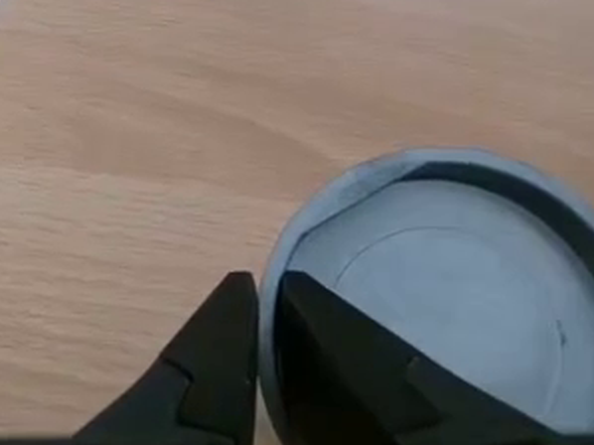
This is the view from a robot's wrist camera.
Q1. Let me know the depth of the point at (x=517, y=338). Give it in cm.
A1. About 11.2cm.

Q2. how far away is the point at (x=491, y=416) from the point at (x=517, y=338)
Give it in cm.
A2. About 4.9cm.

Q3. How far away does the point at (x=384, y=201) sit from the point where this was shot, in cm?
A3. About 11.6cm.

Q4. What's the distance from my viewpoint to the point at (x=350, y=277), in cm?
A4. About 11.2cm.

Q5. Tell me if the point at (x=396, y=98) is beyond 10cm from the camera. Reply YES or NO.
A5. YES.

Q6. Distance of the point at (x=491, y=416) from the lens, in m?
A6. About 0.067m.

